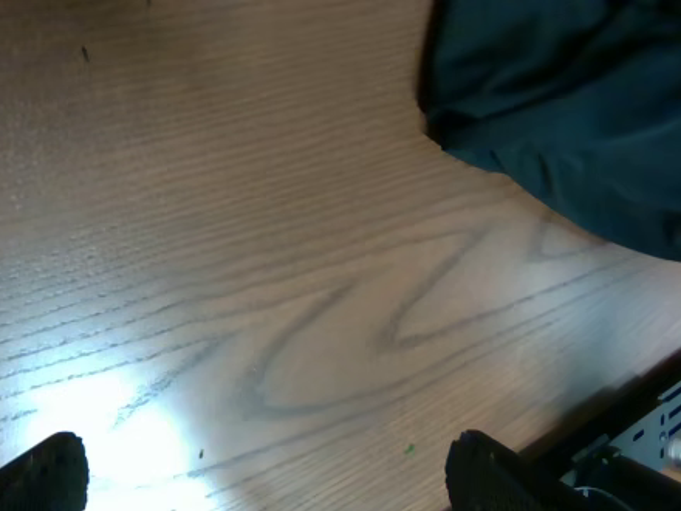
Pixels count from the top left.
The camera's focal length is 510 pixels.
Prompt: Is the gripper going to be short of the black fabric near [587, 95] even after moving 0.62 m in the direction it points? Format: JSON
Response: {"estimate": false}

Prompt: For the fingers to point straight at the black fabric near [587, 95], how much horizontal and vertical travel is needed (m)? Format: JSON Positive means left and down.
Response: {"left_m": -0.193, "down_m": -0.040}

